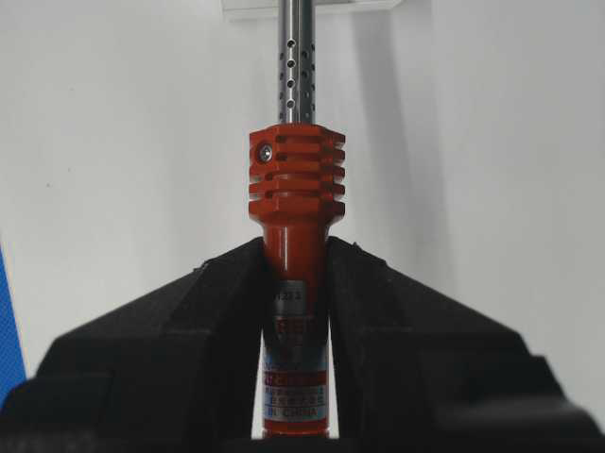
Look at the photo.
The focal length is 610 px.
viewer distance to point x=132, y=376: 7.3 cm
Euclidean distance point x=34, y=364 to point x=596, y=286: 20.5 cm
point x=34, y=364 camera distance: 21.5 cm
point x=596, y=286 range from camera: 22.8 cm
distance between point x=56, y=109 and point x=153, y=198: 4.3 cm
camera depth of point x=153, y=198: 20.9 cm
